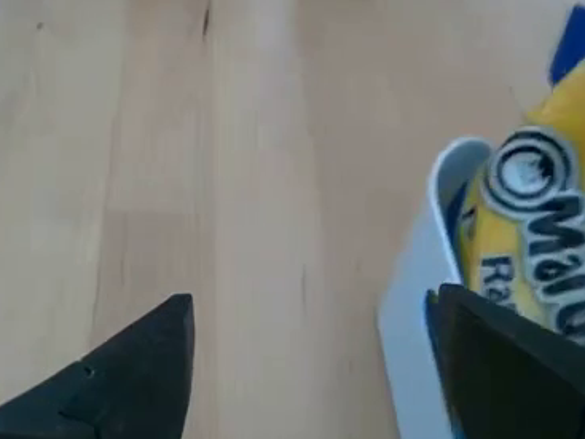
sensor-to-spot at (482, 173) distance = 138 millimetres.
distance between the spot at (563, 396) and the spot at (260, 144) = 193 millimetres.
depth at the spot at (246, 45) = 279 millimetres.
